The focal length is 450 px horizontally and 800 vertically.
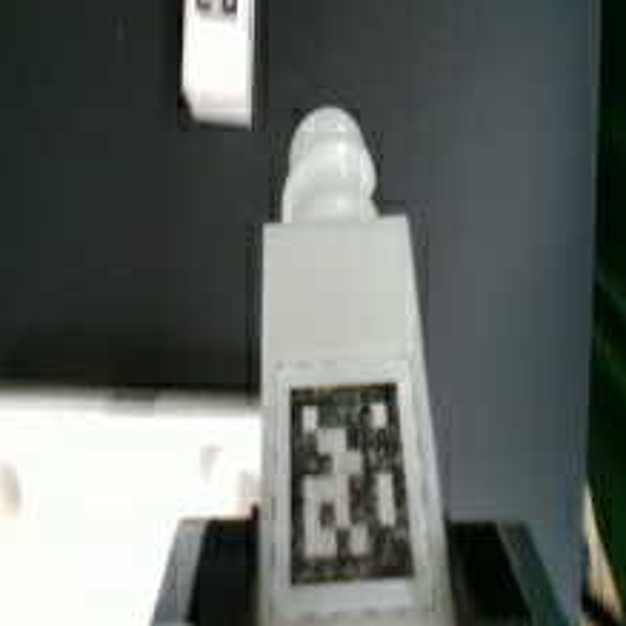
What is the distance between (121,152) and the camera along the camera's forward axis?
237 millimetres

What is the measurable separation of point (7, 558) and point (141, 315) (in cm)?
9.2

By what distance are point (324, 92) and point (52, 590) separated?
0.198 m

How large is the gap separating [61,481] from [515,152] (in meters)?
0.258

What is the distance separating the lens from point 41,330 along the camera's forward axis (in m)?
0.234

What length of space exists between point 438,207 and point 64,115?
0.200m

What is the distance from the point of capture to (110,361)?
0.236 m

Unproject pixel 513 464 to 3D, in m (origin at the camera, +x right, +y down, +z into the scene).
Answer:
(0.111, 0.047, 0.249)

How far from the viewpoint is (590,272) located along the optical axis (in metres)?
0.253

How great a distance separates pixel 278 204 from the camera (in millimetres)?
244

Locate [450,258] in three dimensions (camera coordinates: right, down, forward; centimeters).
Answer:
(7.6, -1.7, 25.0)

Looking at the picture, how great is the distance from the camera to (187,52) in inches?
8.40

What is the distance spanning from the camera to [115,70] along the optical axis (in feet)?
0.778

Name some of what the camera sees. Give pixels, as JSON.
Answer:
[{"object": "tag", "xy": [350, 475]}]

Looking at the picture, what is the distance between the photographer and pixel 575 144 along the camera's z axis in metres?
0.254
